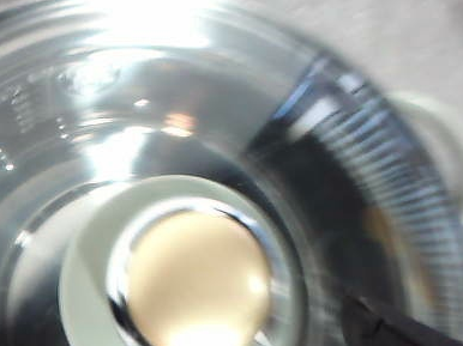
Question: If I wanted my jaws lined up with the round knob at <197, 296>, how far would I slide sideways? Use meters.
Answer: I need to move sideways to line up with the round knob at <197, 296>, and the move is 0.010 m to the right.

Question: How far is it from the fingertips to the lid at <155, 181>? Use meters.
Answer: The separation between the fingertips and the lid at <155, 181> measures 0.047 m.

